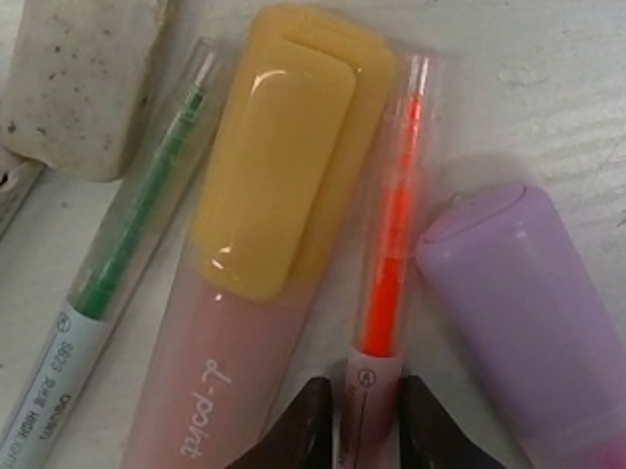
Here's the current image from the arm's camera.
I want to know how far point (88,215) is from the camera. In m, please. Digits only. 0.147
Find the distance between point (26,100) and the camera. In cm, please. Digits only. 13.0
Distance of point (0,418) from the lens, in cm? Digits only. 16.3
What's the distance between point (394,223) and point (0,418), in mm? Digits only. 92
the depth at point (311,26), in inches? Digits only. 4.7
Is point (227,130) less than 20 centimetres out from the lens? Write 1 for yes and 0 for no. 1
